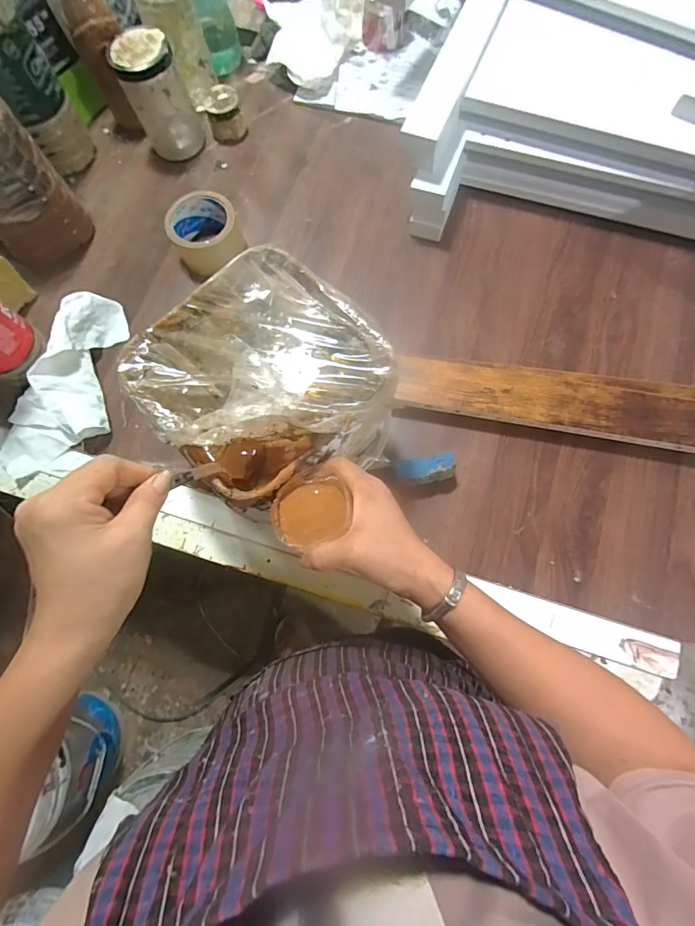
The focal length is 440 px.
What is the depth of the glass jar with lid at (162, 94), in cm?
64.9
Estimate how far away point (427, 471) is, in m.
0.51
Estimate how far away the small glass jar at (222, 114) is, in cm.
68.7
